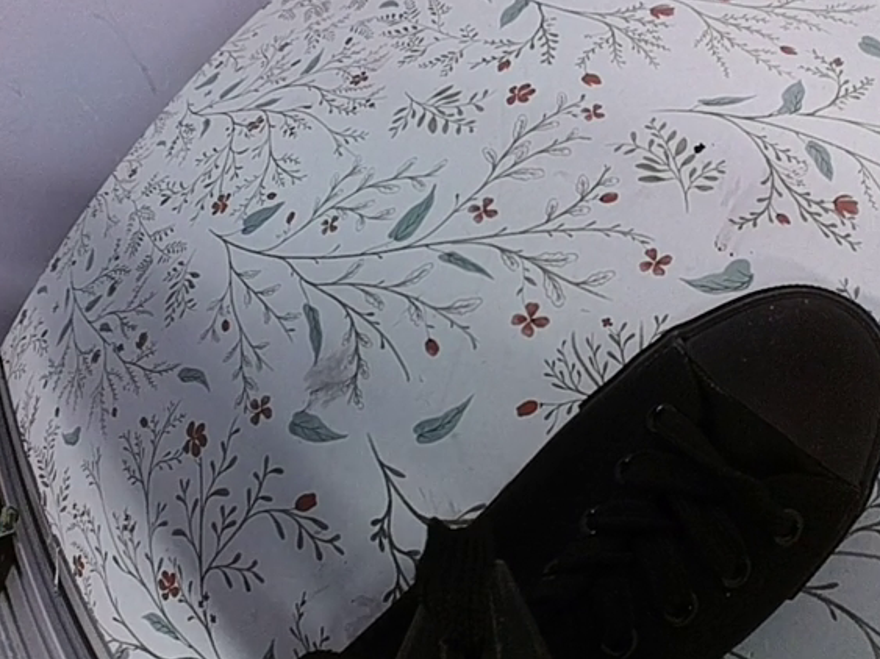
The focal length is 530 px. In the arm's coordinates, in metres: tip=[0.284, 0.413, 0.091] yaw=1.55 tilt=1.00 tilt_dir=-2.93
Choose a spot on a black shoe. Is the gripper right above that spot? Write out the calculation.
Black shoe: pixel (707, 480)
Spot straight below the gripper: (557, 580)
Error right in the picture ≈ 0.049 m
Error up in the picture ≈ 0.019 m
Picture right, in the arm's axes = (cos(yaw), sin(yaw)) = (cos(1.55), sin(1.55)) = (0.021, 1.000)
Picture up, in the arm's axes = (-sin(yaw), cos(yaw)) = (-1.000, 0.021)
Move = error right × picture right + error up × picture up = 0.049 × (0.021, 1.000) + 0.019 × (-1.000, 0.021) = (-0.018, 0.049) m
Goal = tip + move = (0.284, 0.413) + (-0.018, 0.049) = (0.266, 0.462) m
Distance to move = √((-0.018)² + 0.049²) = 0.052 m
Lined up (within 0.02 m)? 0.052 ≥ 0.02, so no
